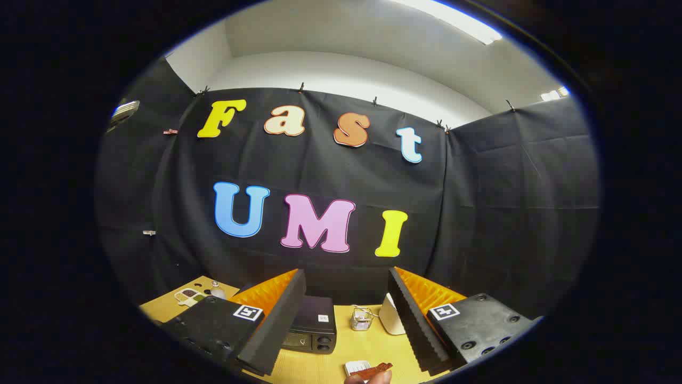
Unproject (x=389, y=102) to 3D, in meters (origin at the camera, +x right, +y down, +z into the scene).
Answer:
(0.329, -0.840, 1.098)

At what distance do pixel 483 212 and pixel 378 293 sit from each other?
80.0cm

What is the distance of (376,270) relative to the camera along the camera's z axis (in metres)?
0.874

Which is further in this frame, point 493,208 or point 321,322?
point 493,208

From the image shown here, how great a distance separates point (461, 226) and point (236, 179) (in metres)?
1.289

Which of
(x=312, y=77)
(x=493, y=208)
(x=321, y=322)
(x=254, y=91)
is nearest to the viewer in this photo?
(x=321, y=322)

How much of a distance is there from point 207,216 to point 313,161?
0.681m

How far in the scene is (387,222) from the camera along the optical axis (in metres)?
0.916

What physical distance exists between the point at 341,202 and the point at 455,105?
5.623 feet

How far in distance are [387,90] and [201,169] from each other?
148.0cm

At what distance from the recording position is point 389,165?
959mm

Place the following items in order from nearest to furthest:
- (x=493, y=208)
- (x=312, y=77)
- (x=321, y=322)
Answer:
1. (x=321, y=322)
2. (x=493, y=208)
3. (x=312, y=77)

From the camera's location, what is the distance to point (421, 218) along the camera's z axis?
968mm

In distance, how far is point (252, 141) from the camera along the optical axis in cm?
80.6

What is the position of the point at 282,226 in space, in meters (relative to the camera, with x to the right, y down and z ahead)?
(-0.312, 0.155, 0.802)

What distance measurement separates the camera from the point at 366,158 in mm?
932

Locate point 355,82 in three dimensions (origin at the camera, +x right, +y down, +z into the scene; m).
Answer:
(0.075, -1.055, 1.088)

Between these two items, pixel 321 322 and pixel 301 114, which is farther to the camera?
pixel 301 114

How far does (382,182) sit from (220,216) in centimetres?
90.0

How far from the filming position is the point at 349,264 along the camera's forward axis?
2.776 feet

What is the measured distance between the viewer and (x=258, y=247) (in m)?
0.766

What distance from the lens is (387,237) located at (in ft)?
2.978

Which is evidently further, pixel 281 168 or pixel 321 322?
pixel 281 168
